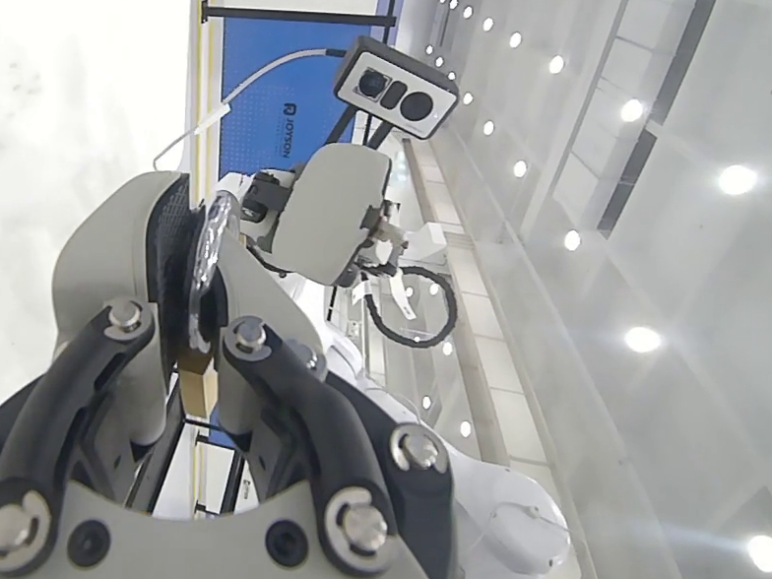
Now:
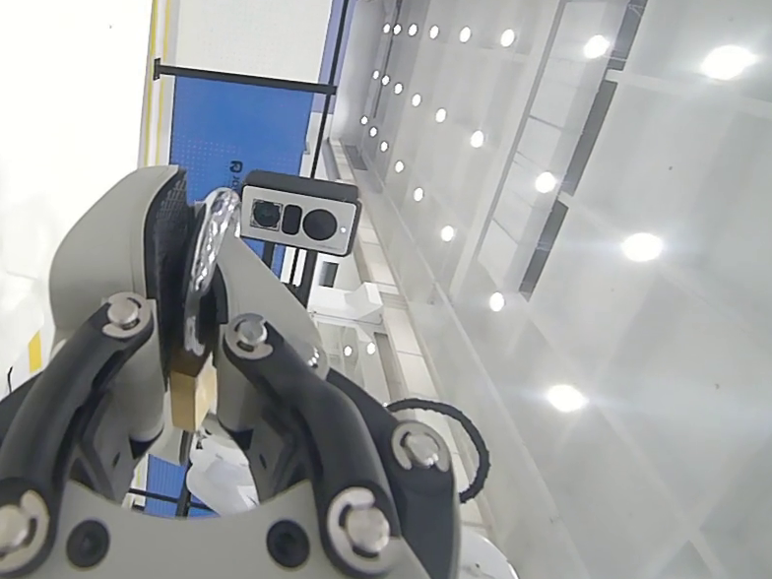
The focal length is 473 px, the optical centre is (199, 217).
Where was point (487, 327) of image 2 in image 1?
[561, 266]
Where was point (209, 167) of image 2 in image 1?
[262, 111]
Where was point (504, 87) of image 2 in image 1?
[588, 4]
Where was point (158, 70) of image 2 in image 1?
[205, 12]
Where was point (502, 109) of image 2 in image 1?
[586, 30]
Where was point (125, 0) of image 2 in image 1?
out of view
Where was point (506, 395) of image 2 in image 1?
[578, 336]
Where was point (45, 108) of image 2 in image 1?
[92, 80]
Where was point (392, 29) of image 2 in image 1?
out of view
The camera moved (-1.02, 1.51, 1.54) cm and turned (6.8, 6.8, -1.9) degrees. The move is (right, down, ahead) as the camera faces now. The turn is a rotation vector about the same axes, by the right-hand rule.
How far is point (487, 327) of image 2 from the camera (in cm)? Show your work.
Match in image 1: (561, 266)
Lens distortion: too large to triangulate
Depth by eye ~ 834.3 cm
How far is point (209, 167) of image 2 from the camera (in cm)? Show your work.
Match in image 1: (262, 111)
Lens distortion: small
With the camera's turn undone = (262, 111) rotated by (-6.8, -6.8, 1.9) degrees = (207, 171)
Parallax in y = 171 - 167 = 4 px, too small to triangulate
Depth by eye ~ 332.9 cm
